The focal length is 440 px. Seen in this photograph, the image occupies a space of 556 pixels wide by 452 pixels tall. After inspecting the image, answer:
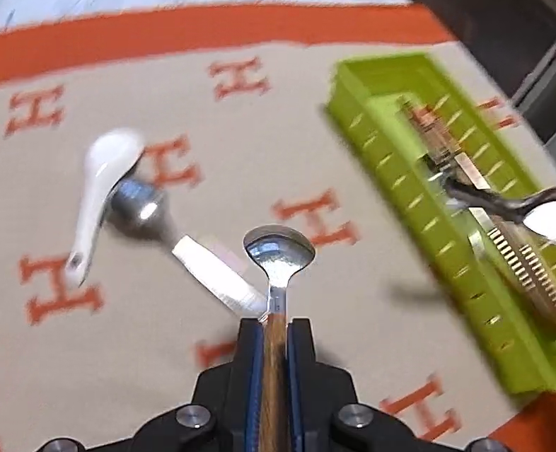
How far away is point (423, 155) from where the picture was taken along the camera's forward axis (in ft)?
1.185

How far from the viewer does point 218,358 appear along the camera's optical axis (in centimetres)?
24.0

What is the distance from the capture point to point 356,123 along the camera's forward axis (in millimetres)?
338

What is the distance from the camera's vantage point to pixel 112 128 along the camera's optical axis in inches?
12.04

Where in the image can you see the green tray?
[380, 136]

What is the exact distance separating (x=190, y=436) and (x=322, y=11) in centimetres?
48.2

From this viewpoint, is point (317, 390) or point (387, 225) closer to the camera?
point (317, 390)

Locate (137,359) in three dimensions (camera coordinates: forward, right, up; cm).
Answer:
(22.9, -7.9, -7.6)

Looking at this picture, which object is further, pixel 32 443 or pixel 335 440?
pixel 32 443

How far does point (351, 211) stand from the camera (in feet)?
1.034

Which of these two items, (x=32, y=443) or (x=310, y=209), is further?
(x=310, y=209)

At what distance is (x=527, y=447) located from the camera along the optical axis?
0.796ft

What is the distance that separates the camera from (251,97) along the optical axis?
0.353 meters

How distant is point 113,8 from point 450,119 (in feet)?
1.183

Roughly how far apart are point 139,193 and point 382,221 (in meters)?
0.175

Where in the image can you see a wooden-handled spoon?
[278,288]

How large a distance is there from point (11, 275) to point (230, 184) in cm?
16.2

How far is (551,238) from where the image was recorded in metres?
0.233

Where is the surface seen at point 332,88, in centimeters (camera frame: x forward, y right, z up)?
(38.4, 5.0, 12.6)
